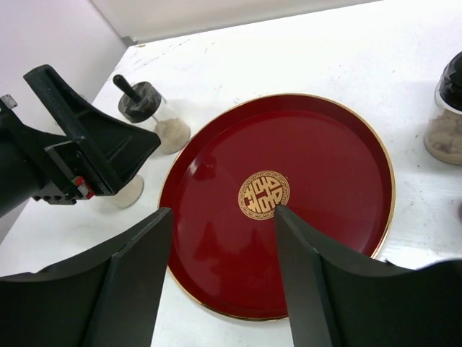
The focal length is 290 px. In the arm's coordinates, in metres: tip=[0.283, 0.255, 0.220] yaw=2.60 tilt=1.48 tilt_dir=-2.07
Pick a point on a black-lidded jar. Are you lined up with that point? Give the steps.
Black-lidded jar: pixel (443, 134)
Spot straight below the gripper: (305, 290)
Gap right in the image ≈ 0.165 m
Gap up in the image ≈ 0.121 m
Image right, in the arm's axes = (cos(yaw), sin(yaw)) = (cos(2.60), sin(2.60)) = (-0.857, 0.516)
Image up, in the arm's axes = (-sin(yaw), cos(yaw)) = (-0.516, -0.857)
Move = gap right * image right + gap up * image up = 0.165 * (-0.857, 0.516) + 0.121 * (-0.516, -0.857) = (-0.204, -0.019) m
New position = tip + move = (0.283, 0.255) + (-0.204, -0.019) = (0.079, 0.236) m
Length of the move = sqrt((-0.204)^2 + (-0.019)^2) = 0.205 m
Lined up (within 0.02 m)? 0.205 >= 0.02, so no
